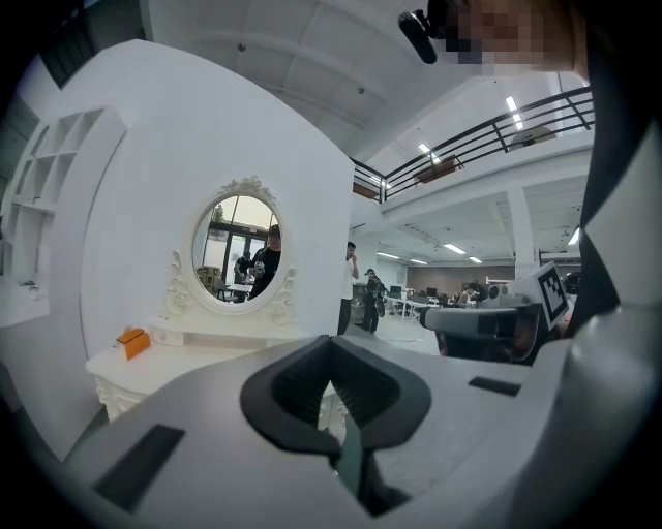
Prompt: Looking at this photo, would you say the surface at (295, 307) is nearer to the camera than the surface at (454, 209)? Return a boolean.
Response: true

Prompt: What's the 3D distance the surface at (361, 210) to the surface at (295, 307)? Give it in cm.
Response: 316.3

Prompt: Is the surface at (205, 334) out past 110 cm from the camera? Return a boolean.
Response: false

Prompt: For the surface at (361, 210) and the surface at (332, 162), whose distance to the camera is larger?
Response: surface at (361, 210)

Prompt: what depth is the surface at (278, 219) at
Give it in cm.
Response: 82.1

Prompt: I want to know how far the surface at (268, 324) is from the surface at (278, 219). Give it in cm.
Response: 57.3

